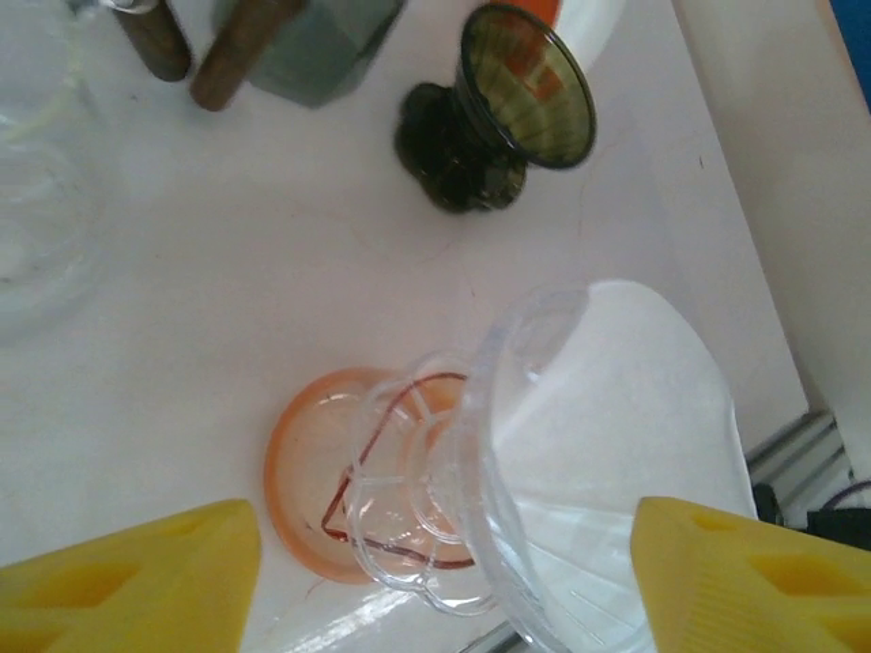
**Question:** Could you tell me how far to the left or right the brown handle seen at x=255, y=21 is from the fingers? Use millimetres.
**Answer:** 77 mm to the left

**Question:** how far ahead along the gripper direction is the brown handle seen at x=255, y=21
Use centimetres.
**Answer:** 17.9 cm

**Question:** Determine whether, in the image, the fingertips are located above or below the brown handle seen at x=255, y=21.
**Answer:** below

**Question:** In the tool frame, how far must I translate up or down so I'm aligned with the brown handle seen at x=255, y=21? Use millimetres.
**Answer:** 90 mm up

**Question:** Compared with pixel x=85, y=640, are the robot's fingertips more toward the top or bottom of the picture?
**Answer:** top

